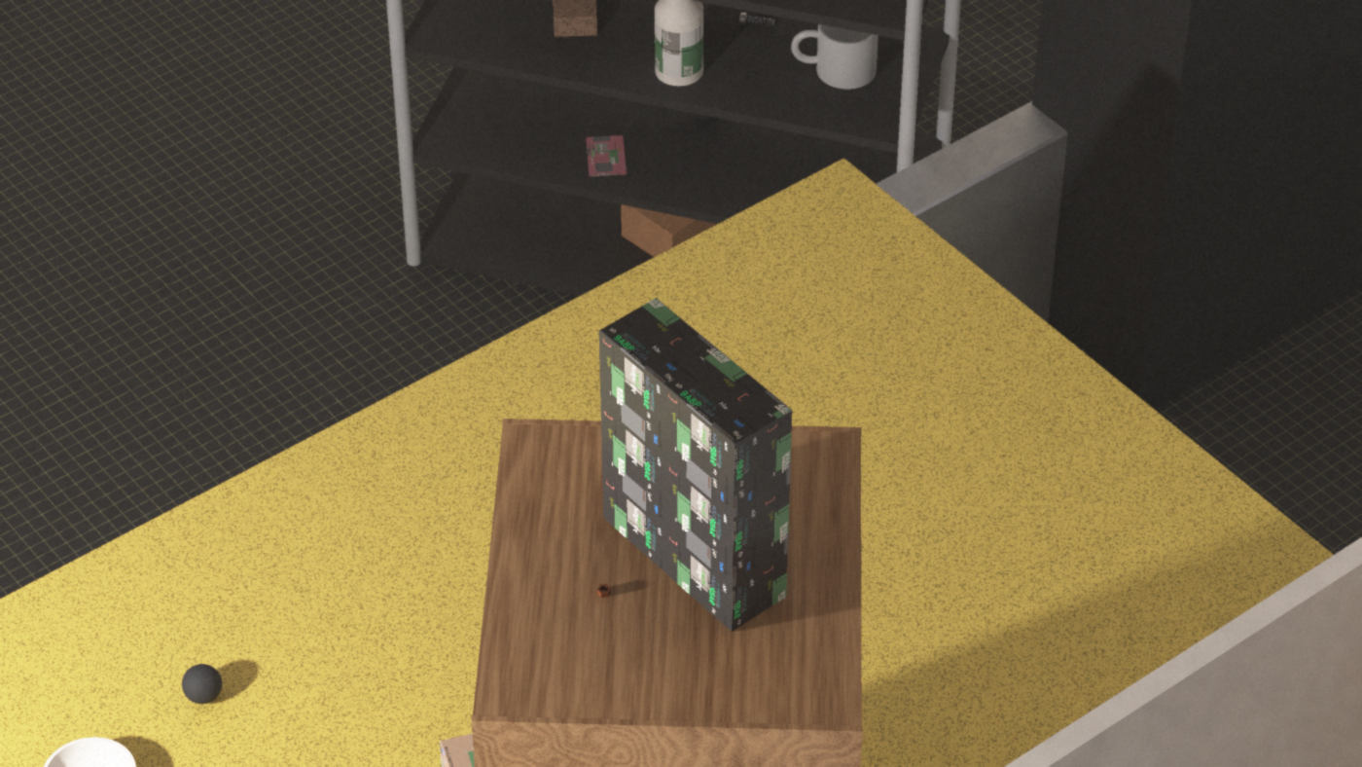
> Judging from the image, how far is the ball @ <201, 683> from the box @ <695, 462> (m)?
0.89
> Judging from the image, how far is pixel <498, 129> from pixel <1087, 271> (m)?
0.89
> Judging from the image, how far is pixel <181, 533> from pixel <54, 752> (m)?
0.33
